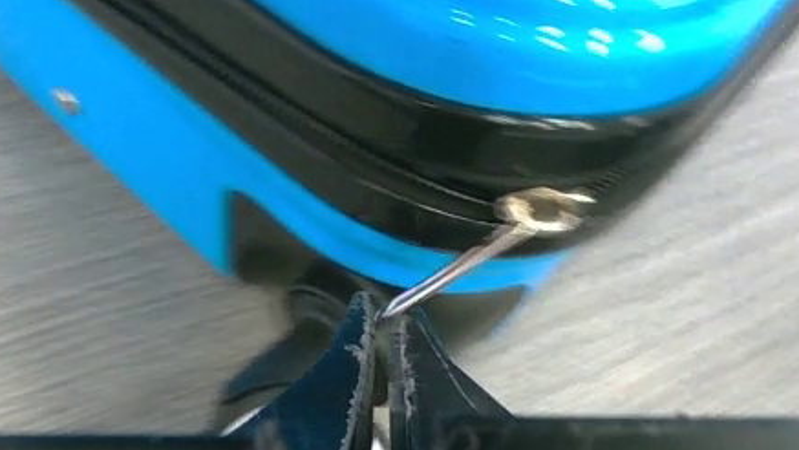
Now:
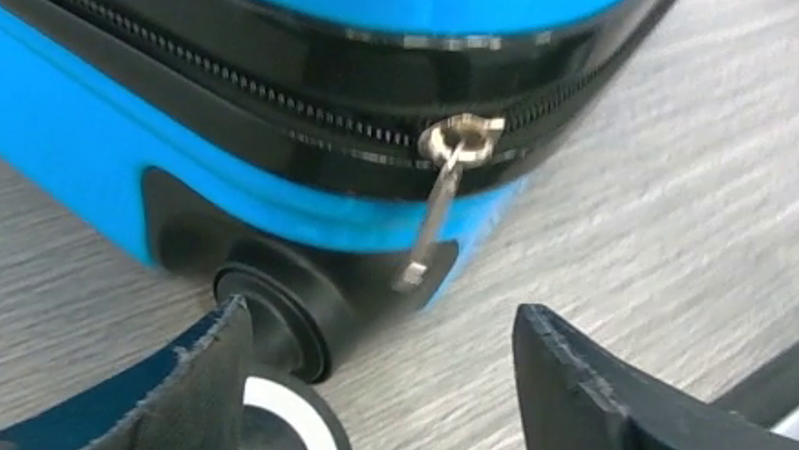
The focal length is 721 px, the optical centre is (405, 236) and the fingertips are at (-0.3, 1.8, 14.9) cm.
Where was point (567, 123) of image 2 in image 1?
[647, 190]
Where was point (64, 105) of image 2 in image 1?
[164, 126]
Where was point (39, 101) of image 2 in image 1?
[140, 119]
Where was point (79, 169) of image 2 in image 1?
[170, 182]
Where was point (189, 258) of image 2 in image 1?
[263, 273]
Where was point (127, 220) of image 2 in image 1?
[210, 233]
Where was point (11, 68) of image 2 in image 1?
[118, 87]
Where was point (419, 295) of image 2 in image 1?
[482, 327]
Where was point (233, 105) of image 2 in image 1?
[324, 154]
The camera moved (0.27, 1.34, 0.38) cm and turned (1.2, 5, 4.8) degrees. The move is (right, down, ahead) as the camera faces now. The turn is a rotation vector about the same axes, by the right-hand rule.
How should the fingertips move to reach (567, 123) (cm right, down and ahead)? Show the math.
Same point in image 1: (647, 190)
Lens distortion: small
Without the rotation = (647, 190) rotated by (-1.2, -5, -4.8) degrees = (575, 189)
Disparity in y = 189 − 123 = 66 px
Pixels from centre = 189 − 236 = -47 px
Depth = (focal length × move down − pixels from centre × move ahead) / disparity = (721 × 1.34 − (-47) × 0.38) / 66 = (966.14 − (-17.86)) / 66 = 984 / 66 = 14.9 cm
Right of the camera = (x − centre x) × depth / focal length = (567 − 405) × 14.9 / 721 = 3.3 cm
Down from the camera = (y − centre y) × depth / focal length = (123 − 236) × 14.9 / 721 = -2.3 cm
Offset = (right, down, depth) − fingertips = (3.3, -2.3, 14.9) − (-0.3, 1.8, 14.9) = (3.6, -4.1, 0.0) cm
Between the fingers? no
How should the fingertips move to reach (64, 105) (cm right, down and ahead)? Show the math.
Same point in image 1: (164, 126)
Lens distortion: small
Without the rotation = (164, 126) rotated by (-1.2, -5, -4.8) degrees = (84, 162)
Disparity in y = 162 − 105 = 57 px
Pixels from centre = 162 − 236 = -74 px
Depth = (focal length × move down − pixels from centre × move ahead) / disparity = (721 × 1.34 − (-74) × 0.38) / 57 = (966.14 − (-28.12)) / 57 = 994.26 / 57 = 17.4 cm
Right of the camera = (x − centre x) × depth / focal length = (64 − 405) × 17.4 / 721 = -8.2 cm
Down from the camera = (y − centre y) × depth / focal length = (105 − 236) × 17.4 / 721 = -3.2 cm
Offset = (right, down, depth) − fingertips = (-8.2, -3.2, 17.4) − (-0.3, 1.8, 14.9) = (-7.9, -5.0, 2.5) cm
Between the fingers? no
